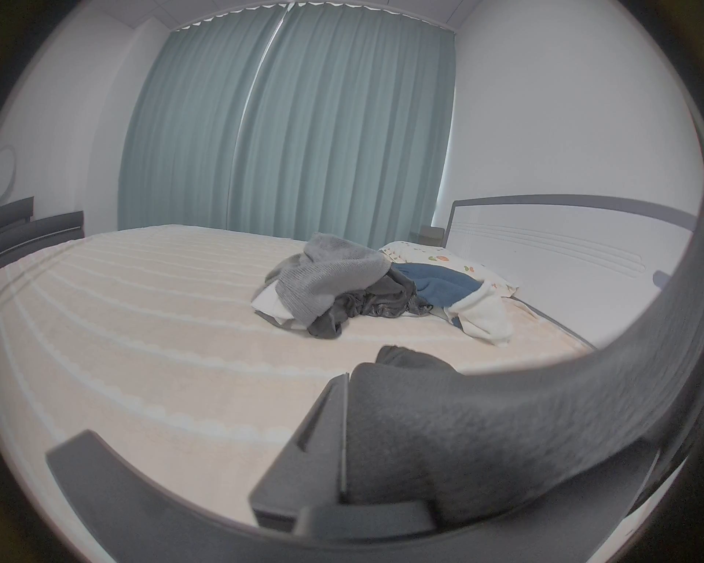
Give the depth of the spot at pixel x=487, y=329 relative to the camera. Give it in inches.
12.1 in
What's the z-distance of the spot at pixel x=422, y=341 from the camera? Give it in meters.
0.300 m
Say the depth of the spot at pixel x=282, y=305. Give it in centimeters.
25.7 cm
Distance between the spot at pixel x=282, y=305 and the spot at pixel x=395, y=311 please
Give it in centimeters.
21.6 cm
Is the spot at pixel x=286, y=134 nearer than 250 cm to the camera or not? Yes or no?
yes
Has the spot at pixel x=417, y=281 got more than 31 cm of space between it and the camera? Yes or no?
yes
